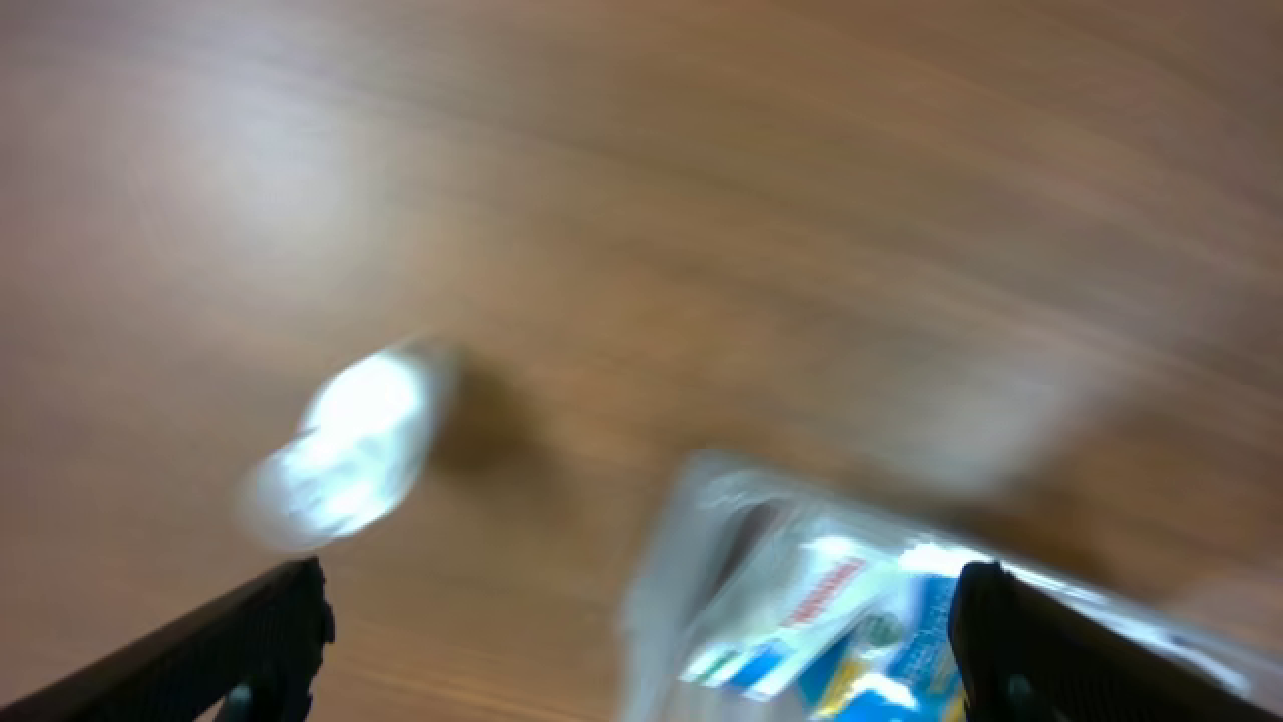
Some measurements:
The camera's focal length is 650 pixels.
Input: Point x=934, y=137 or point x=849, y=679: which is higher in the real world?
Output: Point x=849, y=679 is higher.
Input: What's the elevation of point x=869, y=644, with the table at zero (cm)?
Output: It's 3.4 cm up.
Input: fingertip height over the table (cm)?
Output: The tips are 23.3 cm up.
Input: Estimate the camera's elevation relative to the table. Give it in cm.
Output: It's 32.3 cm up.
